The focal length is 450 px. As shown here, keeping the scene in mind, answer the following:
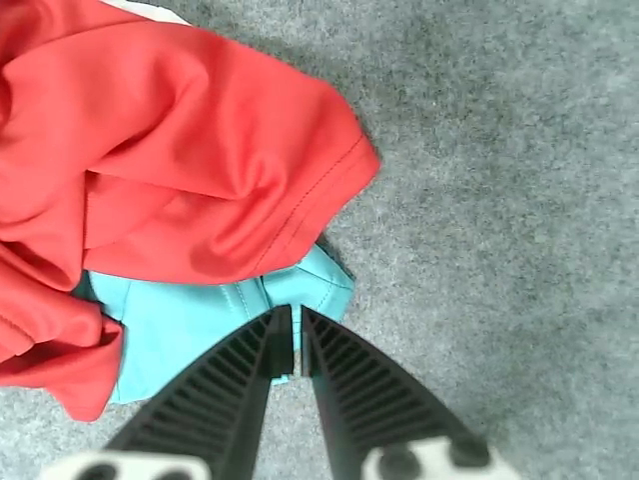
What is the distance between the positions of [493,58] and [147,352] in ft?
0.739

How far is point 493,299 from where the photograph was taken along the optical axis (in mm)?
241

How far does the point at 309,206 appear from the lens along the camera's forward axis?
222 millimetres

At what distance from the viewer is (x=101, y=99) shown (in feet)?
0.553

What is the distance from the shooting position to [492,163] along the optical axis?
22.7cm

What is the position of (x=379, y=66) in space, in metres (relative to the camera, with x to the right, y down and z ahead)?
(0.030, -0.086, 0.222)

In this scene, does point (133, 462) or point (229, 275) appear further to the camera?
point (229, 275)

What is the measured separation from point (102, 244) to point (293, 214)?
0.277 feet

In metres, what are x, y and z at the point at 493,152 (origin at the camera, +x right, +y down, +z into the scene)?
(0.088, -0.044, 0.226)

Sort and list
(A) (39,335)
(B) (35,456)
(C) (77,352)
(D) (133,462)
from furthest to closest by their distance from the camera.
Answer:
(B) (35,456), (C) (77,352), (A) (39,335), (D) (133,462)

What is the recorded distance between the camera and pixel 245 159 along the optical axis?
20.1cm

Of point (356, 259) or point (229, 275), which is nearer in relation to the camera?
point (229, 275)

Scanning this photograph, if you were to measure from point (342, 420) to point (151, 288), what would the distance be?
139 mm

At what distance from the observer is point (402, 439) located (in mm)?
82

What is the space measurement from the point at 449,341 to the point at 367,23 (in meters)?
0.169

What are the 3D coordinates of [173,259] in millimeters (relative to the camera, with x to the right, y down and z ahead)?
(-61, 8, 192)

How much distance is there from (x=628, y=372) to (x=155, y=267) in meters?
0.250

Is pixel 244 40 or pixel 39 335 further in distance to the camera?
pixel 244 40

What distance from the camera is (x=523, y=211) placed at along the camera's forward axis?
0.231 metres

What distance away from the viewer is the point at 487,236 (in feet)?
0.770

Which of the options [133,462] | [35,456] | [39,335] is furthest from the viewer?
[35,456]

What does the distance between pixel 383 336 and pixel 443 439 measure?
0.559 feet

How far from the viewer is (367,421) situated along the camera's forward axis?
0.088 m
